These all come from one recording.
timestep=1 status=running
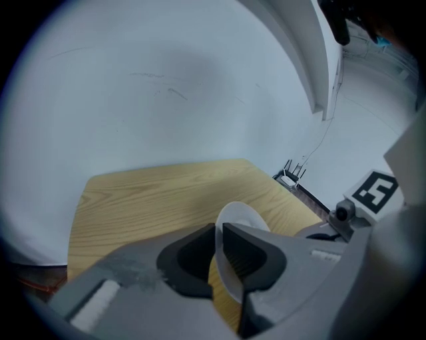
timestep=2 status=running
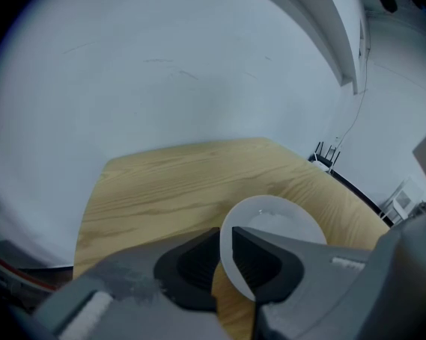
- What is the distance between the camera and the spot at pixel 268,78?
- Around 32.7cm.
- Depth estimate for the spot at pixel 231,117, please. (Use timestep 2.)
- Around 36.7cm.
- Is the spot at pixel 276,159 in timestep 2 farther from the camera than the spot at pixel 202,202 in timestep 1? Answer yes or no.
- Yes.
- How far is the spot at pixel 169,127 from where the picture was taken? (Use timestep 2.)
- Around 30.5cm.
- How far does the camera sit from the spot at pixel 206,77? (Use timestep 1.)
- Around 20.8cm.
